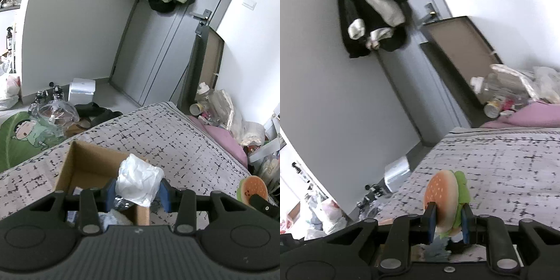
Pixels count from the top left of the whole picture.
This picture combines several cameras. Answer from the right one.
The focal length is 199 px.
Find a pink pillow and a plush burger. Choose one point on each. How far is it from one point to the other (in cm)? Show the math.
Pink pillow: pixel (542, 116), depth ≈ 55.0 cm
Plush burger: pixel (445, 196), depth ≈ 13.3 cm
Gap in the image plane ≈ 32.7 cm
Depth gap = 55.0 - 13.3 = 41.7 cm
Distance = √(gap in the image plane² + depth gap²) = √(32.7² + 41.7²) = 53.0 cm
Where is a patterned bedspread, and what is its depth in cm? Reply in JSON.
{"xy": [550, 175], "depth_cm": 37.7}
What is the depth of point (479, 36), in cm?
87.4
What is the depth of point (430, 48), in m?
0.677
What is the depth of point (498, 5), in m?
0.713
